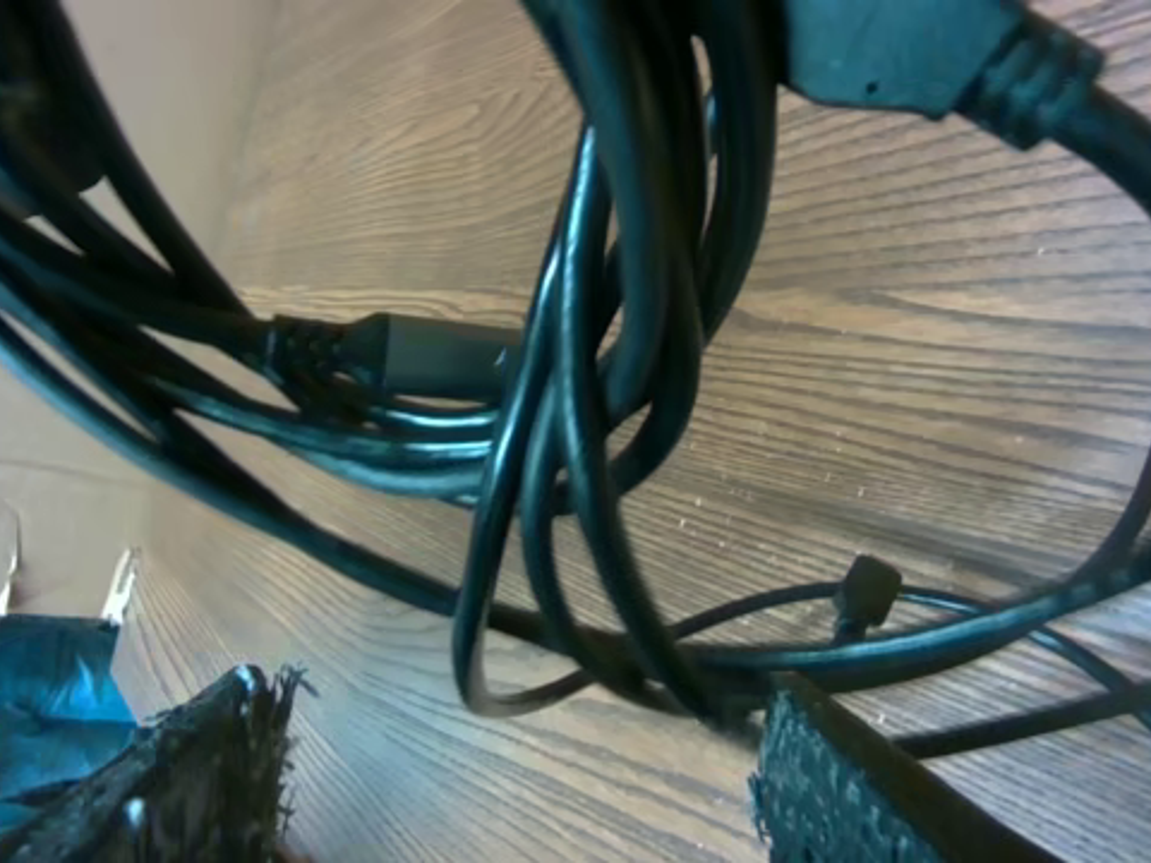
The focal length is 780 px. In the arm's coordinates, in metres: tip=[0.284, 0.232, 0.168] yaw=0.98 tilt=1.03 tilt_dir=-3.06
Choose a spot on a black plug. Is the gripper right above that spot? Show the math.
Black plug: pixel (871, 583)
Spot straight below the gripper: (1006, 693)
Gap right in the image ≈ -0.031 m
Gap up in the image ≈ 0.032 m
Image right, in the arm's axes = (cos(yaw), sin(yaw)) = (cos(0.98), sin(0.98)) = (0.557, 0.830)
Image up, in the arm's axes = (-sin(yaw), cos(yaw)) = (-0.830, 0.557)
Move = gap right × image right + gap up × image up = -0.031 × (0.557, 0.830) + 0.032 × (-0.830, 0.557) = (-0.044, -0.008) m
Target = tip + move = (0.284, 0.232) + (-0.044, -0.008) = (0.240, 0.224) m
Distance to move = √((-0.044)² + (-0.008)²) = 0.045 m
Lined up (within 0.02 m)? 0.045 ≥ 0.02, so no
